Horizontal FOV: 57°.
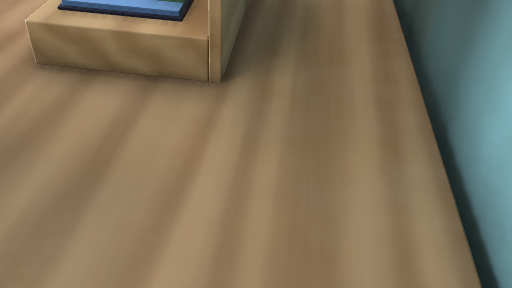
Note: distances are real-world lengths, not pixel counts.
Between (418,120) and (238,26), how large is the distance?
0.203 metres

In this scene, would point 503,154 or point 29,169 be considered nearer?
point 503,154

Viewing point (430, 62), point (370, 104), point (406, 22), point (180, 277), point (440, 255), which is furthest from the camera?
point (406, 22)

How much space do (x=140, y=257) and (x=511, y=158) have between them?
206 mm

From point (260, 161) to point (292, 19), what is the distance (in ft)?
0.778

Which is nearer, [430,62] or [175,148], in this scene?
[175,148]

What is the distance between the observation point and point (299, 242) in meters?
0.266

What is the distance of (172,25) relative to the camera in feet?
1.263

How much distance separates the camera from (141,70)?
39.5 cm

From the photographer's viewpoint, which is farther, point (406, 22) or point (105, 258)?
point (406, 22)

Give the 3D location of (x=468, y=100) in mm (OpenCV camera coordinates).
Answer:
(146, -30, 324)

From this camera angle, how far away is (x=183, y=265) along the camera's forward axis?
0.820 feet

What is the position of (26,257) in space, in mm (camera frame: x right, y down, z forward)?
(-121, 60, 249)

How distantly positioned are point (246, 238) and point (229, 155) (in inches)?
2.88

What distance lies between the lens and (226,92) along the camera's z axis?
384mm

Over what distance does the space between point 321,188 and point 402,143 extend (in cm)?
8.2

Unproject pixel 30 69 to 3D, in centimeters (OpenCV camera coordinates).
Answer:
(-18.9, -6.2, 39.6)

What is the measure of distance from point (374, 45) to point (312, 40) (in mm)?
61

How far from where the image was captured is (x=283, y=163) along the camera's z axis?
0.319m

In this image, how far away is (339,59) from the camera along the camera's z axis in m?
0.439

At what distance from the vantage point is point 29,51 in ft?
1.377

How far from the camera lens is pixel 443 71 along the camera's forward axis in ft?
1.258

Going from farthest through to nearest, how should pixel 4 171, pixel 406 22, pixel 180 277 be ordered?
pixel 406 22 → pixel 4 171 → pixel 180 277
